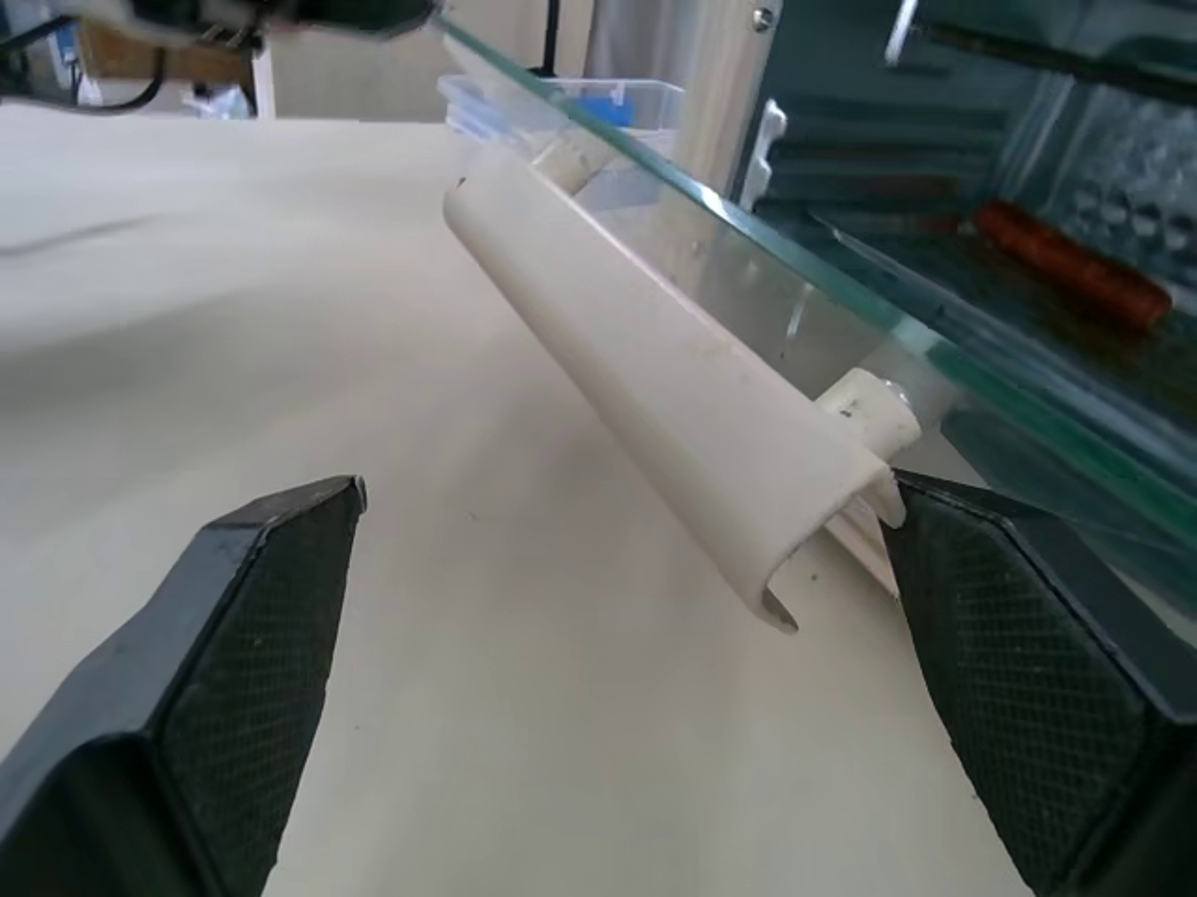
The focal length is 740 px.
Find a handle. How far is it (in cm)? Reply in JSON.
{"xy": [655, 372], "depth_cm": 11.2}
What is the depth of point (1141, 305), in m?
0.32
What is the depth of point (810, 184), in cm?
30.7
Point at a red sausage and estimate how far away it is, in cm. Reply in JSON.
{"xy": [1067, 256], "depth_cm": 34.7}
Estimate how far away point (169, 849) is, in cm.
6.0
